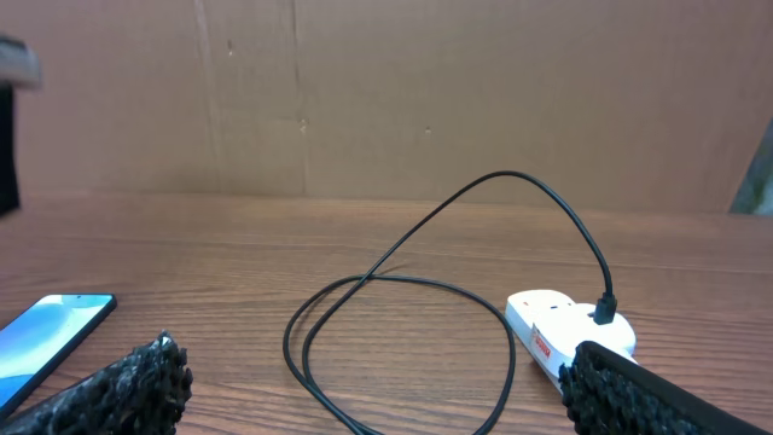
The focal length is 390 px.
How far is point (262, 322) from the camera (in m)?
0.372
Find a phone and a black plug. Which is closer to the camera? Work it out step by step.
Phone: pixel (52, 326), depth ~ 35.1 cm
Black plug: pixel (608, 302), depth ~ 27.8 cm
Comparison: 27.8 < 35.1
Closer to the camera: black plug
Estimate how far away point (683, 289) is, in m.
0.419
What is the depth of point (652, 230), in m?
0.544
